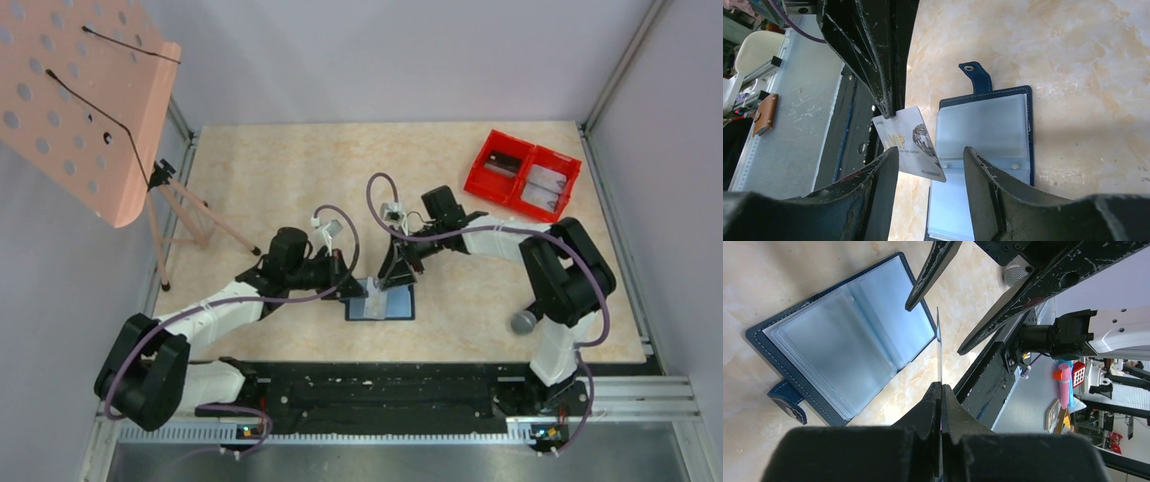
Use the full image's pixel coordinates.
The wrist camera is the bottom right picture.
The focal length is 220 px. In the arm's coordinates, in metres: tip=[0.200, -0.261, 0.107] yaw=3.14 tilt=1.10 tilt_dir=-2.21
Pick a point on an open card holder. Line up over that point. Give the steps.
Open card holder: at (839, 346)
Spot straight below the gripper: (870, 377)
Gap right in the image ≈ -0.030 m
Gap up in the image ≈ 0.030 m
Image right, in the arm's axes = (cos(yaw), sin(yaw)) = (cos(3.14), sin(3.14)) = (-1.000, 0.002)
Image up, in the arm's axes = (-sin(yaw), cos(yaw)) = (-0.002, -1.000)
Move = gap right × image right + gap up × image up = -0.030 × (-1.000, 0.002) + 0.030 × (-0.002, -1.000) = (0.030, -0.030) m
Goal = tip + move = (0.200, -0.261) + (0.030, -0.030) = (0.230, -0.291) m
Distance to move = √(0.030² + (-0.030)²) = 0.042 m
Lined up before the move (within 0.02 m)? 0.042 ≥ 0.02, so no
